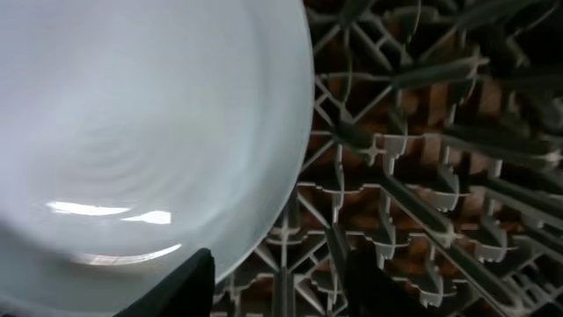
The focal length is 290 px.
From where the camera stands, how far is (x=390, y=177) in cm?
19.5

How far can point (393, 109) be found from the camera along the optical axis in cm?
19.5

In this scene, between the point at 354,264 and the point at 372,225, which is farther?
the point at 372,225

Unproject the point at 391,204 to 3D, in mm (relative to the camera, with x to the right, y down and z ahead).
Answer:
(83, 34, 209)

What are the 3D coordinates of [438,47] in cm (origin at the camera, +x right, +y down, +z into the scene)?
(10.5, -7.2, 18.7)

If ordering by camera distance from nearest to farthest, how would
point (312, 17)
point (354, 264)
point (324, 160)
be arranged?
1. point (354, 264)
2. point (312, 17)
3. point (324, 160)

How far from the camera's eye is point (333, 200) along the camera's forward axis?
206 mm

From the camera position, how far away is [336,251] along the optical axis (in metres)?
0.21

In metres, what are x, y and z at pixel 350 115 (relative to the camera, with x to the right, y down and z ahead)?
(0.049, -0.028, 0.194)

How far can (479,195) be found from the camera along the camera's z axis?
8.34 inches

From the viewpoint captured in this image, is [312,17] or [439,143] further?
[439,143]

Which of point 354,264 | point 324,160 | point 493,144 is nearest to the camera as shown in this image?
point 354,264

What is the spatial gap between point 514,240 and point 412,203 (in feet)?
0.39

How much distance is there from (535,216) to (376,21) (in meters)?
0.16

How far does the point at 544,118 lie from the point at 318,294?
0.678 ft

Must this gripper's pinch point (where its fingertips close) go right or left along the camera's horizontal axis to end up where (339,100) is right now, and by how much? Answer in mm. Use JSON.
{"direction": "right", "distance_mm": 41}

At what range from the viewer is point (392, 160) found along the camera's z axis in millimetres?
192

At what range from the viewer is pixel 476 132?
17.6 centimetres

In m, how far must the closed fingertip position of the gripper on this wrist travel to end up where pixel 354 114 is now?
0.13

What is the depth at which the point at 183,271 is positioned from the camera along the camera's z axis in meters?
0.07

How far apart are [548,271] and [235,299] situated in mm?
240

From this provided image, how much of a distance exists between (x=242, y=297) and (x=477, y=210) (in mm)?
196

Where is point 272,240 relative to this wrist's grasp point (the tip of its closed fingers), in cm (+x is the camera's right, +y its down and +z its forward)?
(-0.5, 2.8, 12.0)

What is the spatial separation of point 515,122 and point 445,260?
0.11 m

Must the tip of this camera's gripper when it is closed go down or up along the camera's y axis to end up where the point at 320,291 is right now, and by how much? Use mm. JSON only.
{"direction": "down", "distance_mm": 70}

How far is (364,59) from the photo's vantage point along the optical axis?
0.19 meters

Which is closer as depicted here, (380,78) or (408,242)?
(380,78)
